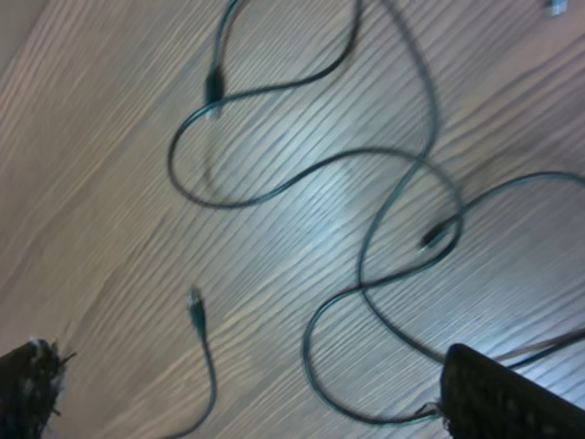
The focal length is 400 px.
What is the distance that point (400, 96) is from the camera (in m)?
0.340

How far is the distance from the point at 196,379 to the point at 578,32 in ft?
1.502

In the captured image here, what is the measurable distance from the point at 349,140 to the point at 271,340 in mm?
209

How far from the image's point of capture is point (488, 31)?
320 mm

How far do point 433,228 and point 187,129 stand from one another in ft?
0.810

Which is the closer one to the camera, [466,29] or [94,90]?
[466,29]

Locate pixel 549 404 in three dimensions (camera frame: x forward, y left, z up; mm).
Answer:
(69, -42, -30)

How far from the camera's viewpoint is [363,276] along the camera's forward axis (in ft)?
1.208

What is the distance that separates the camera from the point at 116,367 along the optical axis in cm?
44.7

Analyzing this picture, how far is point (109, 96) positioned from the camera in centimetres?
39.9

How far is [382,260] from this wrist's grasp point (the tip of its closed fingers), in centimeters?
28.3

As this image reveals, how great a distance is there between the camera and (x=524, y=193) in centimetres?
33.1

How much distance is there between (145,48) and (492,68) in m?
0.314

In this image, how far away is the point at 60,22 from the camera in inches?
15.70

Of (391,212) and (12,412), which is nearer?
(12,412)

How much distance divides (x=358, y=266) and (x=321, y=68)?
17.9 centimetres

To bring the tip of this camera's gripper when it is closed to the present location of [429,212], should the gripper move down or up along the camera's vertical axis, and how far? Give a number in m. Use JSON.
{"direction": "up", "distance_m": 0.040}

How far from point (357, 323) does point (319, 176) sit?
0.142 metres

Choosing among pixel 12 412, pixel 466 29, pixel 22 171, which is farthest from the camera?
pixel 22 171

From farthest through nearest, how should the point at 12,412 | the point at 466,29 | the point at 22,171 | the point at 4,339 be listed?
the point at 4,339
the point at 22,171
the point at 466,29
the point at 12,412

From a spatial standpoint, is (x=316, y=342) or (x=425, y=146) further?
(x=316, y=342)

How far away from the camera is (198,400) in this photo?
0.428 meters

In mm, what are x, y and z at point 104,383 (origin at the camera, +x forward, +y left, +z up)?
(454, 226, -197)

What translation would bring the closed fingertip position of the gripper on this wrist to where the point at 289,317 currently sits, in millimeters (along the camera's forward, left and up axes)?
(296, -5, -62)

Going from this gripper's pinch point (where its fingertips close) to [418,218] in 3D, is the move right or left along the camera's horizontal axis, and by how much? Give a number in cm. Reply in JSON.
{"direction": "right", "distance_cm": 11.6}

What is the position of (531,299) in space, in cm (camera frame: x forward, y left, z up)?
(34.2, -19.5, -6.6)

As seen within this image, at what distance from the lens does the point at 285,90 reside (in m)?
0.359
